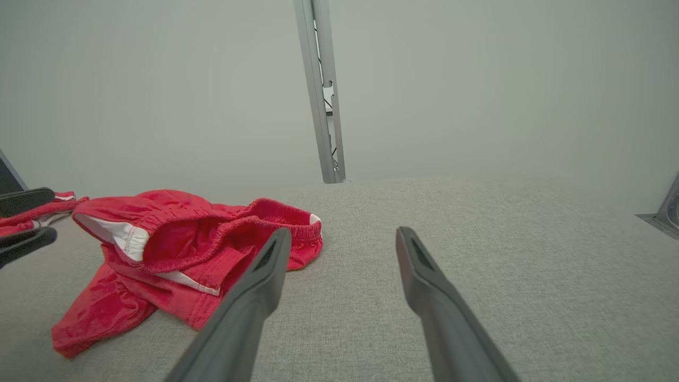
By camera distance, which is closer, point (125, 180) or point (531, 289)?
point (531, 289)

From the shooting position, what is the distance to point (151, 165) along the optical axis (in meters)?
0.752

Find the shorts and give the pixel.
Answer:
(175, 239)

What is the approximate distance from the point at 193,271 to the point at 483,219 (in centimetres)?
30.5

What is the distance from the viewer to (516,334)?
18.2 centimetres

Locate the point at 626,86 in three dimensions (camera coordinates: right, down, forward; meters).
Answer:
(0.687, -0.304, 0.581)

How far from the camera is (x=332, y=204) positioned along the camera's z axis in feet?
1.219

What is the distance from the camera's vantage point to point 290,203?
38.8 cm

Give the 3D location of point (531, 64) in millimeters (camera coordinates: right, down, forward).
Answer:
(440, -340, 580)

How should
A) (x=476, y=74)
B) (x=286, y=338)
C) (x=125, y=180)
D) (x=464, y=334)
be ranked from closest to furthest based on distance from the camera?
(x=464, y=334) → (x=286, y=338) → (x=476, y=74) → (x=125, y=180)

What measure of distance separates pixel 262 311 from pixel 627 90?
0.937m

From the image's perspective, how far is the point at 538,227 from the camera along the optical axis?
28.3 cm

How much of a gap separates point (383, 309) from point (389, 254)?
66 millimetres

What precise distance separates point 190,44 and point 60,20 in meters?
0.319

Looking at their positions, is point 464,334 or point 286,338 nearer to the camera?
point 464,334

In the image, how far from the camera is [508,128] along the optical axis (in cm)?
65.7

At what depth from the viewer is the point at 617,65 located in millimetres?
561

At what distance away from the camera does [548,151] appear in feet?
2.230
